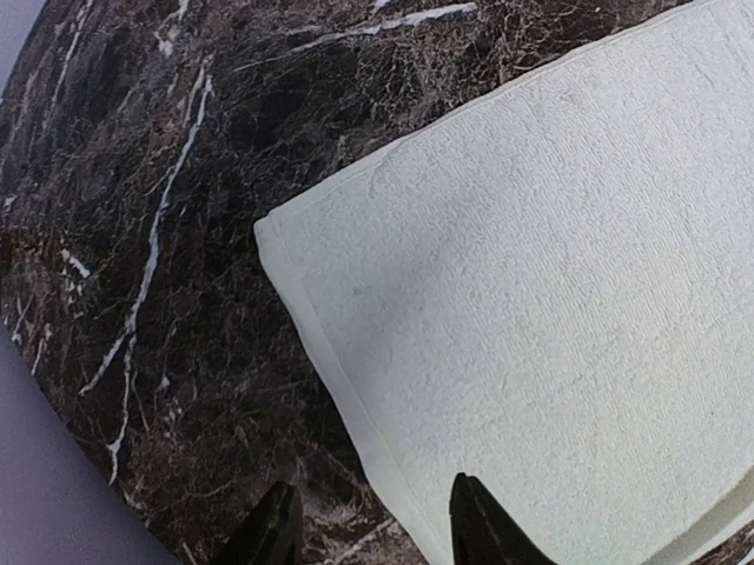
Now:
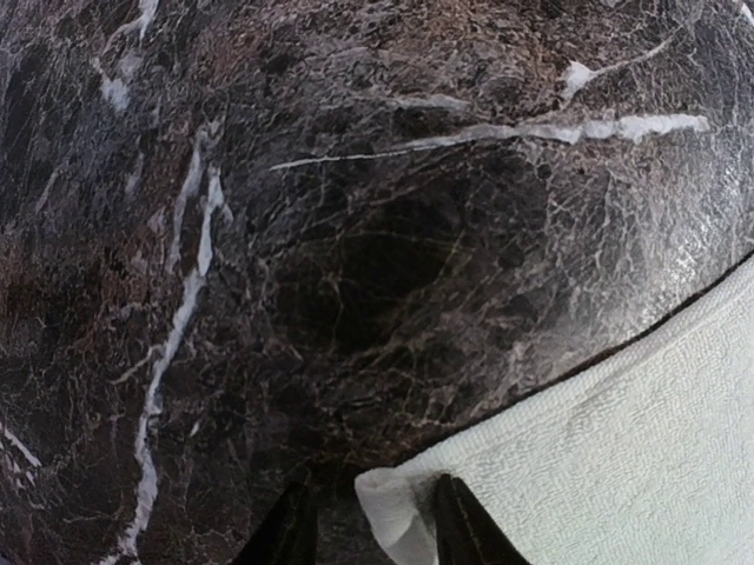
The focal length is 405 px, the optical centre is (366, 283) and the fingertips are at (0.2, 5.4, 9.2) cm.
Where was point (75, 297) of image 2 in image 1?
[134, 151]
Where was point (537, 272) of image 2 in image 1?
[351, 98]
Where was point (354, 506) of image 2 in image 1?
[256, 248]
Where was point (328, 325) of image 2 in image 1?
[250, 137]
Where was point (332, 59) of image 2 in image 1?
[263, 19]
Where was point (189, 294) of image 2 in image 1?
[191, 136]
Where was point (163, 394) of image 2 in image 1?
[170, 194]
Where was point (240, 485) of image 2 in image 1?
[200, 244]
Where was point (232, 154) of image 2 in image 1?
[217, 68]
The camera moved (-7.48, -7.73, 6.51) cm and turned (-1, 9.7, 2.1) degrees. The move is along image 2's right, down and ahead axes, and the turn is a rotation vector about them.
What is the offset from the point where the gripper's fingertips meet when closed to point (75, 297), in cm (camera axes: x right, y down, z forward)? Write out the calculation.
Same point in image 1: (134, 151)
Lens distortion: too large to triangulate
Depth ≈ 10.4 cm
Right of the camera ≈ -9.1 cm
Down from the camera ≈ 0.4 cm
Offset = (right, down, depth) - fingertips = (-9.1, 0.4, 10.4) - (0.2, 5.4, 9.2) = (-9.3, -5.0, 1.2) cm
Between the fingers? no
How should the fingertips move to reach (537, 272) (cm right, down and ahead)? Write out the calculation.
Same point in image 1: (351, 98)
Lens distortion: small
Corrected for the turn = (351, 98) rotated by (1, -9.7, -2.1) degrees = (274, 87)
Parallax in x = 274 - 537 = -263 px
Pixels from centre = 274 - 366 = -92 px
Depth = (focal length · move right - pixels from centre · move ahead) / parallax = (405 · (-7.48) - (-92) · 6.51) / (-263) = (-3029.4 - (-598.92)) / (-263) = -2430.48 / (-263) = 9.2 cm
Right of the camera ≈ 4.2 cm
Down from the camera ≈ -0.3 cm
Offset = (right, down, depth) - fingertips = (4.2, -0.3, 9.2) - (0.2, 5.4, 9.2) = (4.0, -5.7, 0.0) cm
Between the fingers? no
